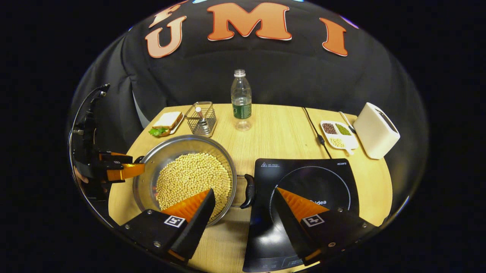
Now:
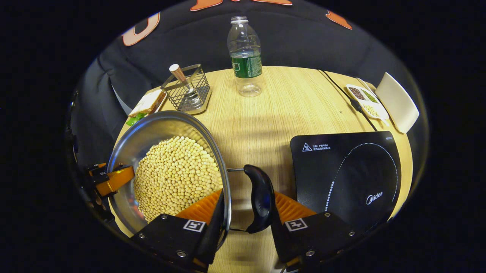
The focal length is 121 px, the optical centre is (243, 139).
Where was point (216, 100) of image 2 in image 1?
[219, 130]
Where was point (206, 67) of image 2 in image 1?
[215, 98]
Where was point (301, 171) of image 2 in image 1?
[257, 177]
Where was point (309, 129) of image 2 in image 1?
[275, 156]
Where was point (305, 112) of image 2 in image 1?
[276, 144]
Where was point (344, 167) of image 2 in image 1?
[287, 178]
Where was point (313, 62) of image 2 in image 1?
[301, 100]
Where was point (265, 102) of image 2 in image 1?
[251, 136]
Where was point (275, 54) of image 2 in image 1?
[270, 93]
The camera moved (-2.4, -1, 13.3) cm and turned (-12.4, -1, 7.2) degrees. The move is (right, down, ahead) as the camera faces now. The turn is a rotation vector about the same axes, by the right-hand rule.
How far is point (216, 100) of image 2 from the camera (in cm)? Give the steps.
Match in image 1: (219, 130)
Lens distortion: too large to triangulate
Depth ≈ 26.9 cm
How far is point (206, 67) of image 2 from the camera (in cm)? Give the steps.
Match in image 1: (215, 98)
Lens distortion: too large to triangulate
Depth ≈ 41.4 cm
